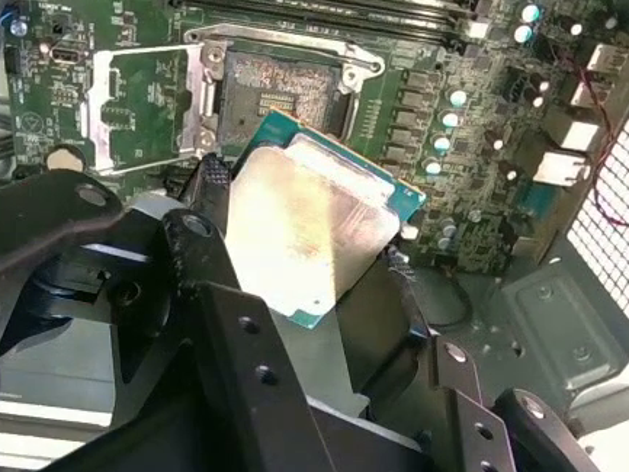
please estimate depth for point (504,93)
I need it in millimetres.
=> About 314 millimetres
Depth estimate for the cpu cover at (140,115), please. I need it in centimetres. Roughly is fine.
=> About 31 centimetres
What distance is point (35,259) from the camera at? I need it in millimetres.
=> About 83 millimetres
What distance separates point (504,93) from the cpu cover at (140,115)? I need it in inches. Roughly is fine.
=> About 8 inches
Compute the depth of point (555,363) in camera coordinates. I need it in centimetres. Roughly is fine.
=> About 28 centimetres
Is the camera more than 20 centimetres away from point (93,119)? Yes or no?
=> Yes
